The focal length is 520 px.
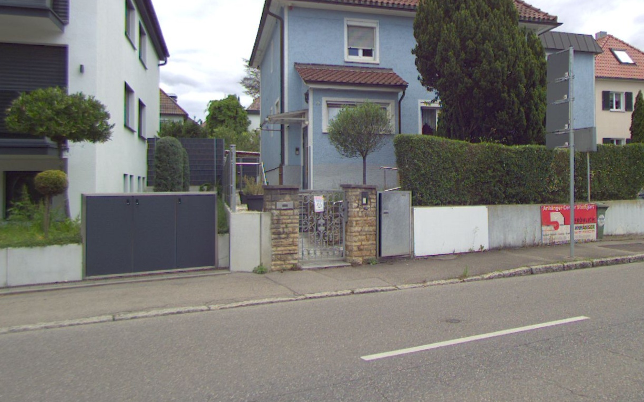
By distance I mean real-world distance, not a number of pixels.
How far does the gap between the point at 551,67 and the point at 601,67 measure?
81.8ft

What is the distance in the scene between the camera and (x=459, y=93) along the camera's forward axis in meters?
13.8

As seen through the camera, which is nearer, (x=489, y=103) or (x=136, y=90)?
(x=489, y=103)

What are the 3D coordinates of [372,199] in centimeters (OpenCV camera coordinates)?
(98, -3, 982)

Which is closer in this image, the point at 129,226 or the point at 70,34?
the point at 129,226

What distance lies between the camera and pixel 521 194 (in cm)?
1198

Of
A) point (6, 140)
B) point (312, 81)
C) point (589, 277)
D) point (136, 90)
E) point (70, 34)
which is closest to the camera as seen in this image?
point (589, 277)

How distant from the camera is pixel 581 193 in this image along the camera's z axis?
45.8 feet

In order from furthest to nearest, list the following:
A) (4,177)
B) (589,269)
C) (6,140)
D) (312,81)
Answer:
(312,81), (4,177), (6,140), (589,269)

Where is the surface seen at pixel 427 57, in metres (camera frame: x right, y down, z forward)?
(2.92, -3.82, 14.01)

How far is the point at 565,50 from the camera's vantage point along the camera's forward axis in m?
10.2

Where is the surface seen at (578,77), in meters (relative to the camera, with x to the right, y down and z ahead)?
(12.18, -5.62, 23.35)

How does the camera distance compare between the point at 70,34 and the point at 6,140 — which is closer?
the point at 6,140

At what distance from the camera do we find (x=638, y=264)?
30.4ft

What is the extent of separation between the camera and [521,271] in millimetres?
8764

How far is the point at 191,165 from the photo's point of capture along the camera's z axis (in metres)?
20.8

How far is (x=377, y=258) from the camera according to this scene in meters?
9.58

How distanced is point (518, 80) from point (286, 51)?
323 inches

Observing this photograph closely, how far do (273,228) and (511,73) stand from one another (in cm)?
783

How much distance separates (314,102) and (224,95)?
4212 centimetres

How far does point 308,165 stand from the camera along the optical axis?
16.5m

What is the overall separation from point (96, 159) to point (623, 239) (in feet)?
41.7

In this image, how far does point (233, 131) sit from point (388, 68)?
1348 inches
